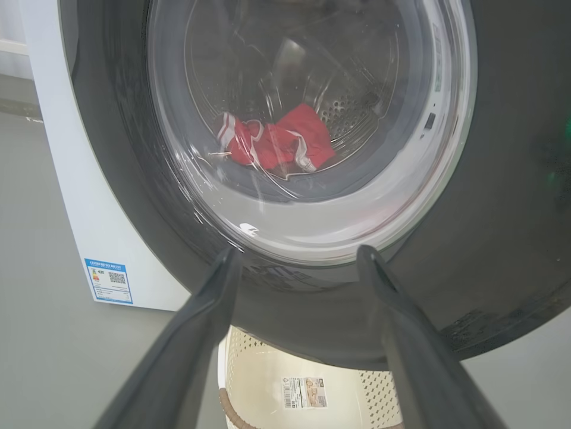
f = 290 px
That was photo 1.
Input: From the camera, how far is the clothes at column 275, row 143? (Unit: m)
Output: About 0.455 metres.
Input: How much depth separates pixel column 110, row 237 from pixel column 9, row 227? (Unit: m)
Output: About 0.213 metres.
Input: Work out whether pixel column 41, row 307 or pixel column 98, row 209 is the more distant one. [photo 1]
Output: Pixel column 41, row 307.
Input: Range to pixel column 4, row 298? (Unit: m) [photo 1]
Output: About 0.553 metres.
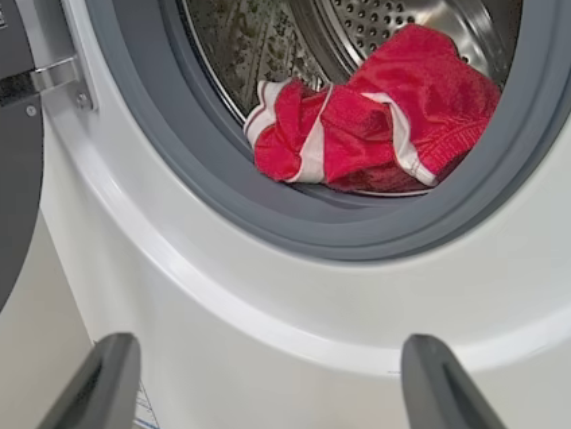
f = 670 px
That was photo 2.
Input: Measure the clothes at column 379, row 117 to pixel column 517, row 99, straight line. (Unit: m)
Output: About 0.147 metres.
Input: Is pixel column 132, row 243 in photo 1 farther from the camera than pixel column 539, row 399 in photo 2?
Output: Yes.
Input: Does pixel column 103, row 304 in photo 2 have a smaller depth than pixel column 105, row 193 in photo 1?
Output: No.
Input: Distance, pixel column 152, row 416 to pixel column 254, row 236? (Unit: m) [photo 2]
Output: About 0.286 metres.
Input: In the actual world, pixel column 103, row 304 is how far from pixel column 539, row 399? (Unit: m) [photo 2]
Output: About 0.407 metres.
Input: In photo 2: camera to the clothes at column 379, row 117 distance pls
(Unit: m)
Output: About 0.463 metres.
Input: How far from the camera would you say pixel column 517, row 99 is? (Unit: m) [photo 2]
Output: About 0.324 metres.
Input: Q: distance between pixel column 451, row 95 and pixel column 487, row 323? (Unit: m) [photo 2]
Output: About 0.152 metres.
